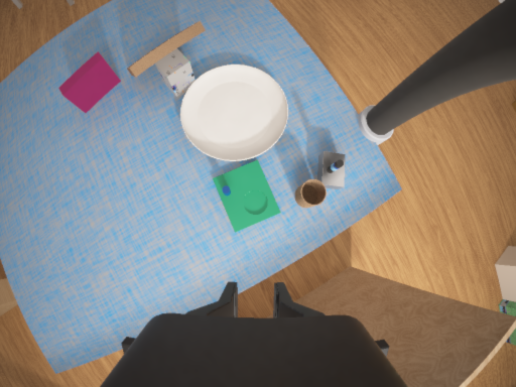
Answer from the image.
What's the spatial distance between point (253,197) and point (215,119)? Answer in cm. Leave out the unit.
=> 18.7
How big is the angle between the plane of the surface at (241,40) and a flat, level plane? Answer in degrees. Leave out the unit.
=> 0
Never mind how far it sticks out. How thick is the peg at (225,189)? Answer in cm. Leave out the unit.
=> 1.5
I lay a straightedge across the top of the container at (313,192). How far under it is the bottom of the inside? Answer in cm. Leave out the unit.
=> 5.3
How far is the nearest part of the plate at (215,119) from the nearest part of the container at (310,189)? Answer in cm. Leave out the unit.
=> 9.7
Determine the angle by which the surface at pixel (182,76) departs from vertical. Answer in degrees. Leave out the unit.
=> 0
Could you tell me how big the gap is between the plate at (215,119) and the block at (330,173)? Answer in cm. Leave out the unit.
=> 9.0
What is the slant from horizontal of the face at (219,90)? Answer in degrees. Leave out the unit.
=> 1
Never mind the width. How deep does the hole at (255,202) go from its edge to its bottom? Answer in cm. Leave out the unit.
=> 0.5
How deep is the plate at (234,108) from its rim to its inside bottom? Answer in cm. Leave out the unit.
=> 2.3
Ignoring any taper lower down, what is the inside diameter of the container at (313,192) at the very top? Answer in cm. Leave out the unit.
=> 4.6
